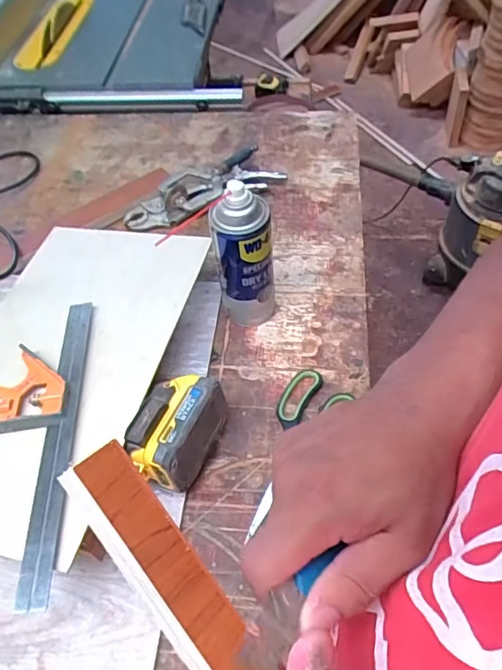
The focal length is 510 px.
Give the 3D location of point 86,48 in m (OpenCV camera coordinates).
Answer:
(-0.339, -0.588, 1.053)

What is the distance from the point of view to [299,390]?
1.917ft

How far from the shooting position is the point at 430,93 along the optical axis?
94.17 inches

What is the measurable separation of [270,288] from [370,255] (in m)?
1.33

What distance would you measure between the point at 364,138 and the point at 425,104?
46.8 centimetres

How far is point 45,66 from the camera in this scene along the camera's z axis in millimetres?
1032

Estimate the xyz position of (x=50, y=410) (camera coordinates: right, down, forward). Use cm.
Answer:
(-18.6, 7.0, 47.6)

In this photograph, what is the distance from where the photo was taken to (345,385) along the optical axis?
583mm

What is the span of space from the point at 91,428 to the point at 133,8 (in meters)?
1.07

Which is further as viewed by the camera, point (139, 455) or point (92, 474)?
point (139, 455)

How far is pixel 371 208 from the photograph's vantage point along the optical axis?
6.709 ft

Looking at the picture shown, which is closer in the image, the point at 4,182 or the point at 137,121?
the point at 4,182

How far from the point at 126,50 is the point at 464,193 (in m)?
1.01

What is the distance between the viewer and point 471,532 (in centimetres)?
20.8

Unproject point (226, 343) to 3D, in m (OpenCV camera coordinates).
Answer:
(-0.029, 0.011, 0.623)

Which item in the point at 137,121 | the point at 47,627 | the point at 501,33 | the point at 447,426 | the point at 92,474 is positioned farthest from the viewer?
the point at 501,33

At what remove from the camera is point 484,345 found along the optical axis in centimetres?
26.7

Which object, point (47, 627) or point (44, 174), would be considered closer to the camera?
point (47, 627)

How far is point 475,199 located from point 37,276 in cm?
129.5

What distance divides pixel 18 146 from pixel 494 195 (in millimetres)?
1215

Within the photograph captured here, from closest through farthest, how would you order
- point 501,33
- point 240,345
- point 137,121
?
point 240,345, point 137,121, point 501,33

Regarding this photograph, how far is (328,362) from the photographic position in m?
0.60

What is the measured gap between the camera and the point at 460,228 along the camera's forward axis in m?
1.50
